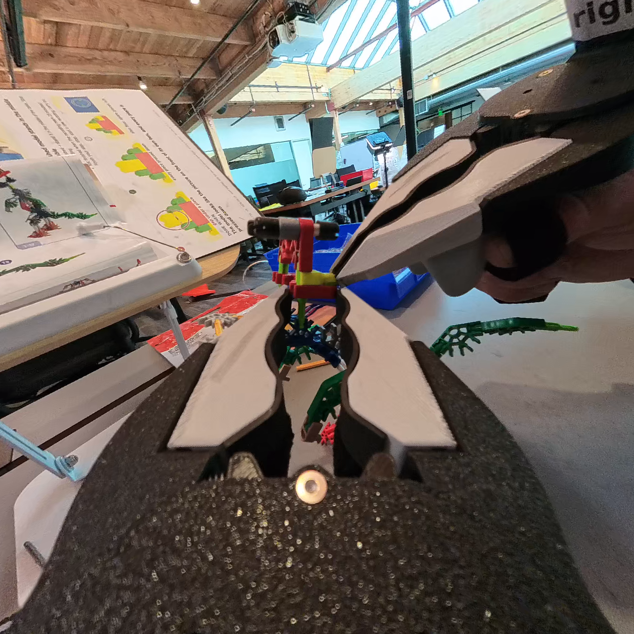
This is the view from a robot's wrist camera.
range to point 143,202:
27.2 centimeters
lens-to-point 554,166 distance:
9.5 centimeters
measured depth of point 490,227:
10.8 centimeters
